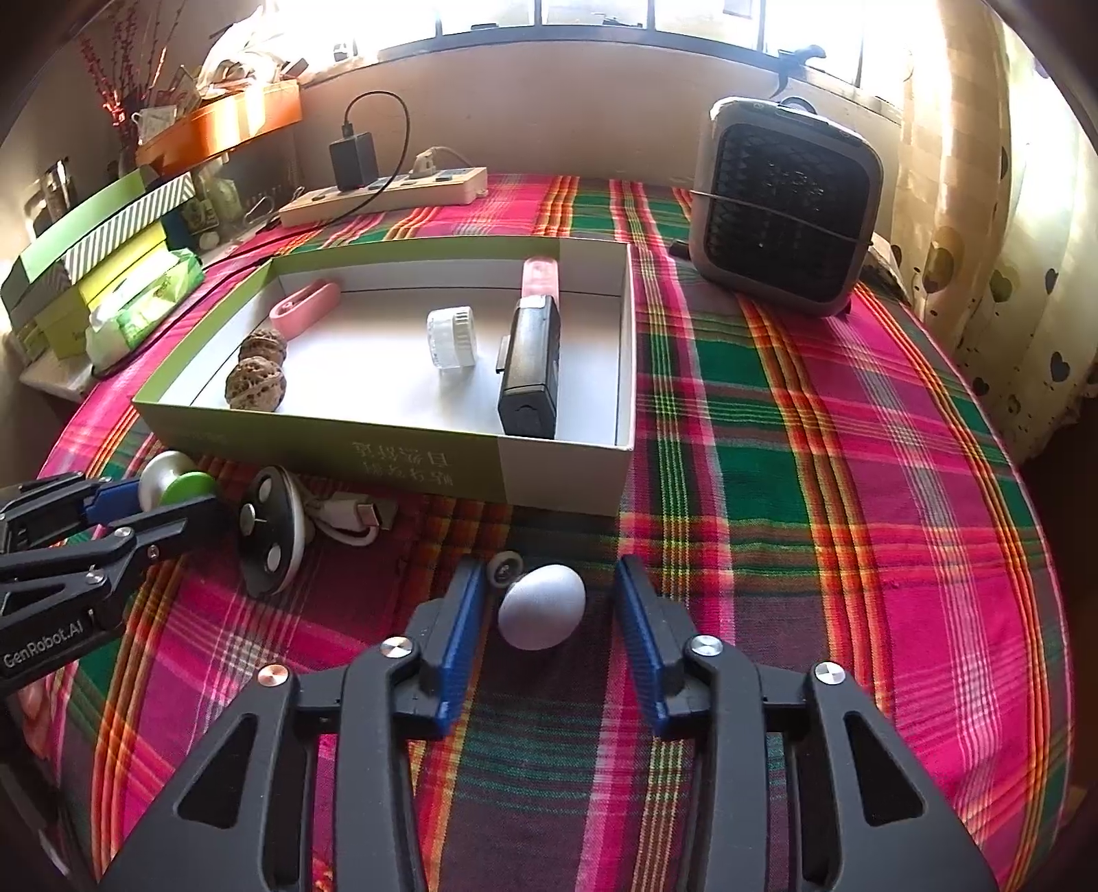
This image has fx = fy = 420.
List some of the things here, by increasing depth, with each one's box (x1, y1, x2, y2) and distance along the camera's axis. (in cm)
- white egg-shaped object: [498, 565, 585, 650], 10.3 cm
- black and white disc: [237, 466, 306, 600], 11.6 cm
- black plastic device: [498, 295, 561, 439], 14.4 cm
- white plastic cap: [427, 306, 476, 369], 16.9 cm
- green cardboard box: [133, 236, 635, 515], 17.8 cm
- black portable heater: [690, 98, 883, 316], 17.9 cm
- pink plastic object: [521, 257, 559, 302], 19.5 cm
- pink plastic object: [269, 279, 341, 340], 20.7 cm
- black plastic device: [329, 128, 379, 191], 34.5 cm
- white power strip: [279, 167, 488, 226], 35.1 cm

